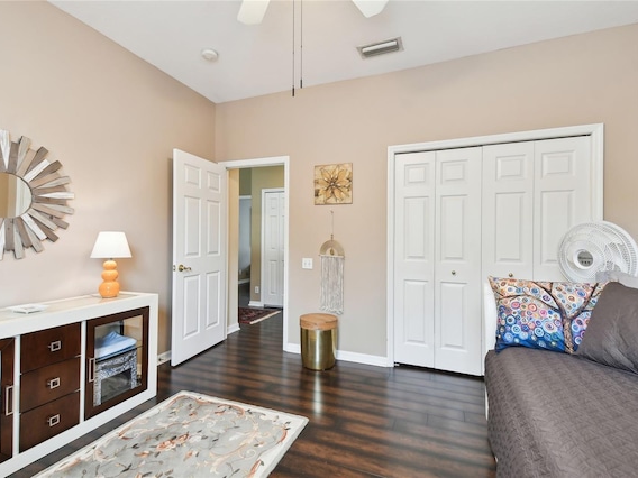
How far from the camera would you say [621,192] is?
8.01 ft

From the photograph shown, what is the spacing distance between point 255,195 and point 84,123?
141 inches

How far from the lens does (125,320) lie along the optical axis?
2.29 meters

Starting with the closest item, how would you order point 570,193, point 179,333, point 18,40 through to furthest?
point 18,40, point 570,193, point 179,333

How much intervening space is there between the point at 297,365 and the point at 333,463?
1391 mm

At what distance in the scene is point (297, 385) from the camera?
2.63 meters

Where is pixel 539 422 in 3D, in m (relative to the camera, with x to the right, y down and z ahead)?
(0.77, 0.64, 1.11)

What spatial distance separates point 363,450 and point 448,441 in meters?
0.53

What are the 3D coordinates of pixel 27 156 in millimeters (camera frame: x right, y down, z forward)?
(-1928, -547, 2081)

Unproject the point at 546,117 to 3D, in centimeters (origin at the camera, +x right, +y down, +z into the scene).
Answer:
(187, -101, 263)

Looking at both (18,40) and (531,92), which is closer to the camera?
(18,40)

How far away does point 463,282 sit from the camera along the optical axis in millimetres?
2865

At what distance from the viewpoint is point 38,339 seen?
1.74 metres

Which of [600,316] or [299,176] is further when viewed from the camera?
[299,176]

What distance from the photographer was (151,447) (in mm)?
1806

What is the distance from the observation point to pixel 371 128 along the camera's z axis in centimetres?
316

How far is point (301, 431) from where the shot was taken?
198 cm

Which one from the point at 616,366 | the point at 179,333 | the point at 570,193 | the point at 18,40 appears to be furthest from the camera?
the point at 179,333

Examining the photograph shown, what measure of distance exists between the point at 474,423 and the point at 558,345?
769mm

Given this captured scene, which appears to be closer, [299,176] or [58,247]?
[58,247]

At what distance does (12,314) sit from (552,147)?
391cm

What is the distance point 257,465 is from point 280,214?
4464 millimetres

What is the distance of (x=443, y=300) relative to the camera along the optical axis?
2939 millimetres
